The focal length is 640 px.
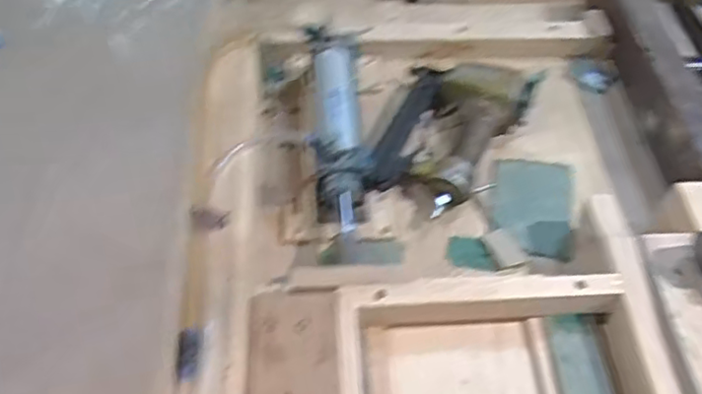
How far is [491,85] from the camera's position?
778mm

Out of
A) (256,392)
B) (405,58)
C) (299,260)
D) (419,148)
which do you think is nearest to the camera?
(256,392)

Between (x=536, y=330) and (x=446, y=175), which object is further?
(x=446, y=175)

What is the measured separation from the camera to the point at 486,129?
76.3cm

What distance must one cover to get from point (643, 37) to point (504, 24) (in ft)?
0.602

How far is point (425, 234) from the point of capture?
28.37 inches

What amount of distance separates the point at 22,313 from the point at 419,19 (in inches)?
25.43

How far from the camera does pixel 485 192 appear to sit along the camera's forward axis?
76.0 centimetres

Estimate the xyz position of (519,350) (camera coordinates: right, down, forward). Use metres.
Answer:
(0.162, 0.148, 0.619)

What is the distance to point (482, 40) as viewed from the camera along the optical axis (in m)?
0.861

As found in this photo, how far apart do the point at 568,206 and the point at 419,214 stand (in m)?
0.178

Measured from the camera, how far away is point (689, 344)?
22.54 inches

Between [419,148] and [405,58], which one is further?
[405,58]

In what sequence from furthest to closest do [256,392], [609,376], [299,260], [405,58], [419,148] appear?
[405,58], [419,148], [299,260], [609,376], [256,392]

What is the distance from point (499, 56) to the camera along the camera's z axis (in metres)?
0.865

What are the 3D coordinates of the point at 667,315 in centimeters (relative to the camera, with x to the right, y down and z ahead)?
(29.0, 10.9, 58.9)

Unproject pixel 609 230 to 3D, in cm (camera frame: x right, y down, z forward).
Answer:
(25.9, 3.4, 64.4)

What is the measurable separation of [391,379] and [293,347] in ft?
0.334

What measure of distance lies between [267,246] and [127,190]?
18.3cm

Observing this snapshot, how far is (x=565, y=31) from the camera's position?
901 millimetres

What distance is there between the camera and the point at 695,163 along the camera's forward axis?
701mm

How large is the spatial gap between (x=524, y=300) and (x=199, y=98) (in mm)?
385

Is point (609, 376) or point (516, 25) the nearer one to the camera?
point (609, 376)
